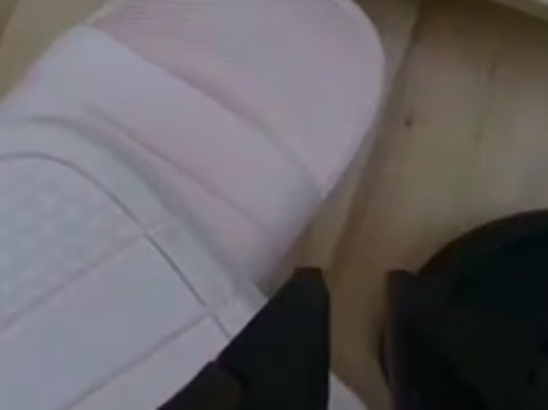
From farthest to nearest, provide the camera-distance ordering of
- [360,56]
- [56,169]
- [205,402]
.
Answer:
[360,56] > [56,169] > [205,402]

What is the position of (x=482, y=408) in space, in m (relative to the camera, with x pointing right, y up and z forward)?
(0.019, -0.019, 0.066)

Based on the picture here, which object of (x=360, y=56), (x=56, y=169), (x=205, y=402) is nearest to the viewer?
(x=205, y=402)

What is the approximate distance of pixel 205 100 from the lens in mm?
212

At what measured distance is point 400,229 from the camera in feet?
0.832

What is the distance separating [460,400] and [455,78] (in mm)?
201

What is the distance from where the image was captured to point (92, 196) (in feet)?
0.566

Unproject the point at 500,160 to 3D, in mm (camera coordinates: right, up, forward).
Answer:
(81, 16, 255)

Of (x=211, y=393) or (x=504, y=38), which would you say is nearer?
(x=211, y=393)

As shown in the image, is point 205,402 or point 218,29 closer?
point 205,402

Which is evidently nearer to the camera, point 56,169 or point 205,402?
point 205,402

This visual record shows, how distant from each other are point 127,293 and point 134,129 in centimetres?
5.2

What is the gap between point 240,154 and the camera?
210 mm

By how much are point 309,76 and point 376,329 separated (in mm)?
92

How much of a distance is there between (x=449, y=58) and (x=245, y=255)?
10.9 cm

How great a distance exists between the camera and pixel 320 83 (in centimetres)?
23.3

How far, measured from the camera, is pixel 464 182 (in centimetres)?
25.5

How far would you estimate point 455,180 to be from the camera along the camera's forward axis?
0.255 m

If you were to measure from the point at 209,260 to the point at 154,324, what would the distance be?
0.067 feet

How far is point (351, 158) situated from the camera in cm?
23.8

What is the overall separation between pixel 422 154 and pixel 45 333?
144 millimetres

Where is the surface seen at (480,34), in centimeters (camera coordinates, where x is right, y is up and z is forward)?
(7.4, 6.2, 25.5)

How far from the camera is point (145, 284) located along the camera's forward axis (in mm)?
174
